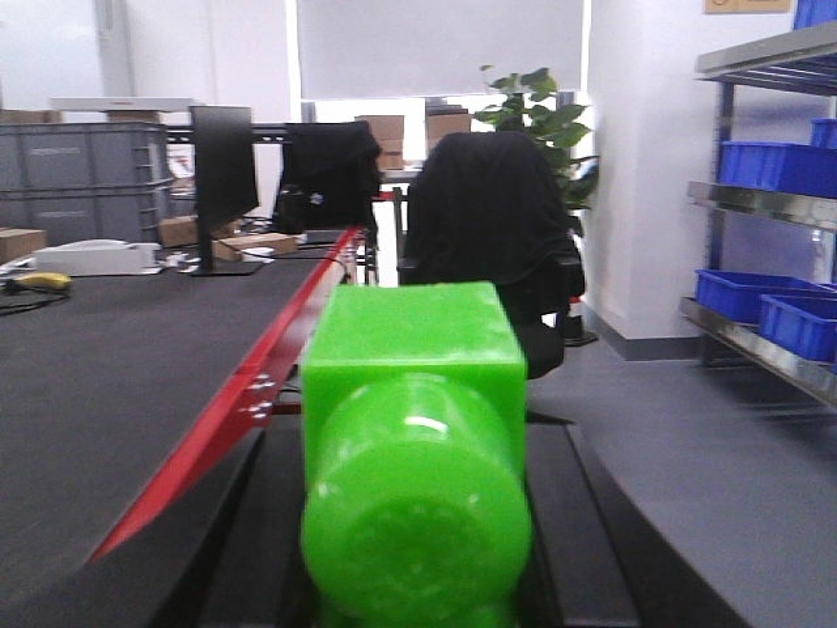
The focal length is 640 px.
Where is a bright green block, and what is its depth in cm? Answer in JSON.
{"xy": [416, 522], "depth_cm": 7.7}
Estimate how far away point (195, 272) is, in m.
1.773
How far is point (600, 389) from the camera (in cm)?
276.1
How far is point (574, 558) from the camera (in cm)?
8.1
